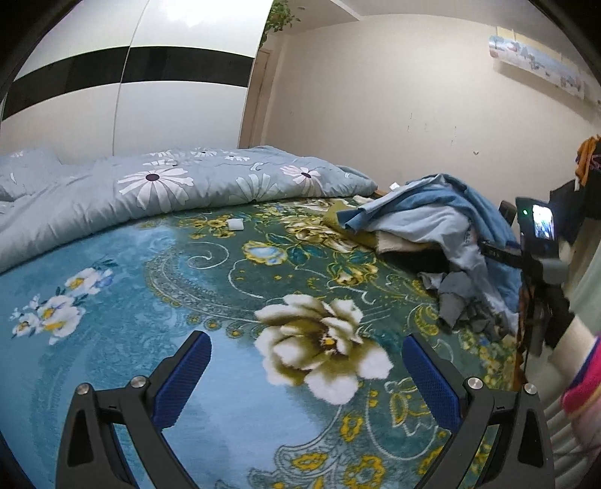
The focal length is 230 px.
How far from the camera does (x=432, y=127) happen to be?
4.668 ft

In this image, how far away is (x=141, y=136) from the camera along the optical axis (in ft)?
3.591

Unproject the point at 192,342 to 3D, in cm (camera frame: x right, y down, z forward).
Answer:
(-5.2, 3.7, 9.4)

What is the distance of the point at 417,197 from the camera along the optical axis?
1.337 feet

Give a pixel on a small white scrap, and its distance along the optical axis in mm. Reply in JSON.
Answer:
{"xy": [236, 223], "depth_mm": 449}

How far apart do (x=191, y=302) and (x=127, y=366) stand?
0.118 metres

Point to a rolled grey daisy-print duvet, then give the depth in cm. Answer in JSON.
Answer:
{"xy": [158, 187], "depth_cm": 41.6}

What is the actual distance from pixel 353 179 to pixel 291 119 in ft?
7.607

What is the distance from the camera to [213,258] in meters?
0.351

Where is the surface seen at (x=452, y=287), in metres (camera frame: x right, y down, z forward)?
(0.243, 0.040, 0.319)

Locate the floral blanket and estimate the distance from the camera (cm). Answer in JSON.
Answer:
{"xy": [210, 286], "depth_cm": 29.5}

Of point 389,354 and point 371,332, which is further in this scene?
point 371,332

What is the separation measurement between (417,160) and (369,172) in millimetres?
493

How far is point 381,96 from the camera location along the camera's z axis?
1.631 metres

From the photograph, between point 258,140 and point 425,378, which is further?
point 258,140

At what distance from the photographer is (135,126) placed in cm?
101.8

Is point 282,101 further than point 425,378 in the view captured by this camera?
Yes

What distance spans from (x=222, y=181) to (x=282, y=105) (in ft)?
9.278

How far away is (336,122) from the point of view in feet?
6.854

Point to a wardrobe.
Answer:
(112, 94)

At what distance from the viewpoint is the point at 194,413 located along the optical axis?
150 millimetres
